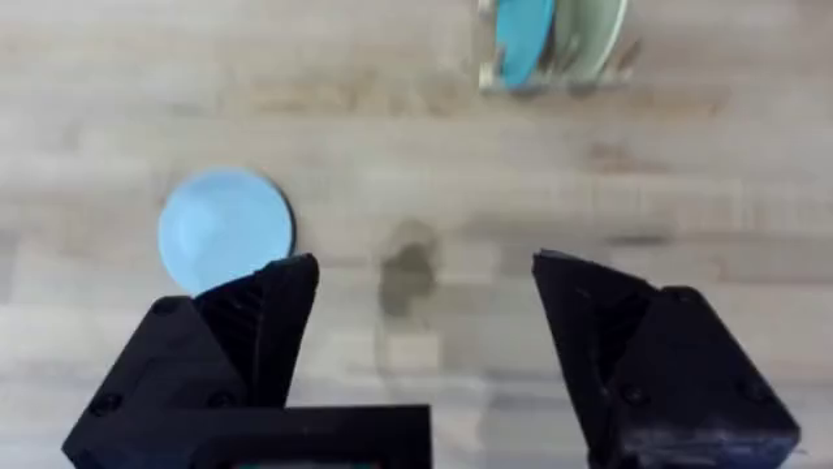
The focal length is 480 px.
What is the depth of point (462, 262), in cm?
40.3
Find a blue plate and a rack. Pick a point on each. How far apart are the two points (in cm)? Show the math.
Blue plate: at (224, 231), depth ≈ 40.7 cm
Rack: at (553, 81), depth ≈ 39.8 cm
Difference in the image plane ≈ 30.6 cm
Depth difference = 40.7 − 39.8 = 0.9 cm
Straight-line distance = √(difference in the image plane² + depth difference²) = √(30.6² + 0.9²) = 30.6 cm
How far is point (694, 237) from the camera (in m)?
0.397
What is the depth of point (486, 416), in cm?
39.5
